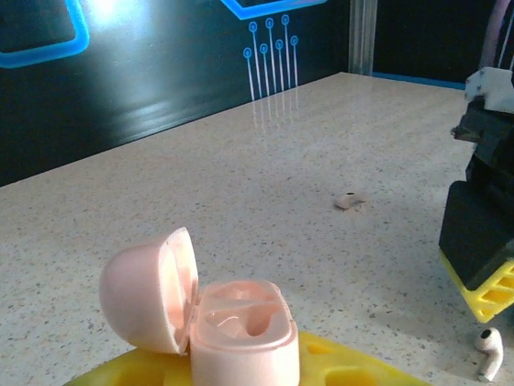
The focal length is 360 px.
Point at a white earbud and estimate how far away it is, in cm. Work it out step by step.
Location: (490, 344)
Edges: (487, 329), (492, 380)
Size in the image = sqrt((492 - 487)^2 + (380 - 329)^2) = 51 px
Actual size ≈ 2.7 cm
Depth = focal length * actual size / size in the image = 360 * 2.7 / 51 = 19.1 cm
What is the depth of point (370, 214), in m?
0.336
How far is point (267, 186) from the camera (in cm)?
40.4
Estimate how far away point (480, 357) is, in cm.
20.6
